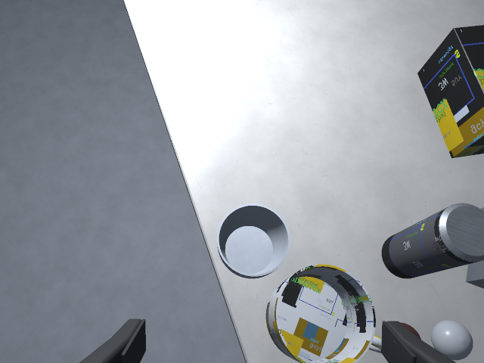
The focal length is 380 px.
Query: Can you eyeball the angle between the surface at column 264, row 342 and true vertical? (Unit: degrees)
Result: 90
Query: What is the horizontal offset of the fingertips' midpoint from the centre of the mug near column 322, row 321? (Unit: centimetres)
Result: 8
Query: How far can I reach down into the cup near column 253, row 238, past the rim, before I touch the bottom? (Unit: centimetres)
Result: 6
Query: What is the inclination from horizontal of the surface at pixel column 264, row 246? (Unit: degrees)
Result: 0
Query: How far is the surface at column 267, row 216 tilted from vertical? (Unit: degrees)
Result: 4
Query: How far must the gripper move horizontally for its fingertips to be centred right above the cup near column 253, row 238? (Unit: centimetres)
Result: 9
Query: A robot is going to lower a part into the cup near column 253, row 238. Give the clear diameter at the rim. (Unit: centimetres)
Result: 7
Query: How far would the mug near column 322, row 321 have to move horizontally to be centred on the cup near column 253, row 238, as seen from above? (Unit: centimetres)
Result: 10
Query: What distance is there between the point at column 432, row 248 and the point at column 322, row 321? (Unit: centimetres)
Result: 14
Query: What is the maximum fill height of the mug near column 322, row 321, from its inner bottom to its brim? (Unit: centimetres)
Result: 7
